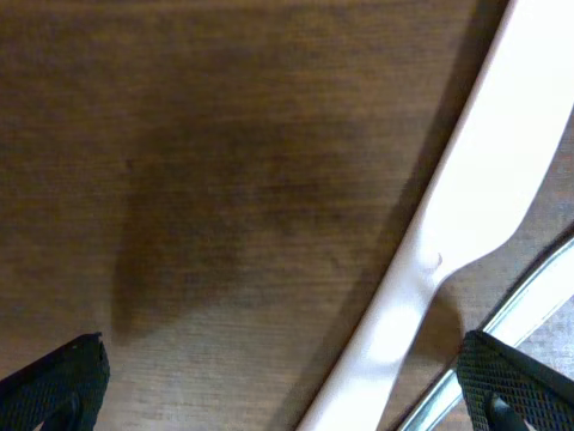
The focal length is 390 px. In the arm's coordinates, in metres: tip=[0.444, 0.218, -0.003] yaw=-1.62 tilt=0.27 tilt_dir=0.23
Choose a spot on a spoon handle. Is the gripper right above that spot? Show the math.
Spoon handle: at (554, 279)
Spot straight below the gripper: (284, 339)
Offset right in the picture ≈ 0.067 m
Offset up in the picture ≈ 0.018 m
Picture right, in the arm's axes = (cos(yaw), sin(yaw)) = (cos(-1.62), sin(-1.62)) = (-0.049, -0.999)
Picture up, in the arm's axes = (-sin(yaw), cos(yaw)) = (0.999, -0.049)
Move = offset right × picture right + offset up × picture up = 0.067 × (-0.049, -0.999) + 0.018 × (0.999, -0.049) = (0.015, -0.068) m
Goal = tip + move = (0.444, 0.218) + (0.015, -0.068) = (0.459, 0.150) m
Length of the move = √(0.015² + (-0.068)²) = 0.070 m
Lined up (within 0.02 m)? 0.070 ≥ 0.02, so no
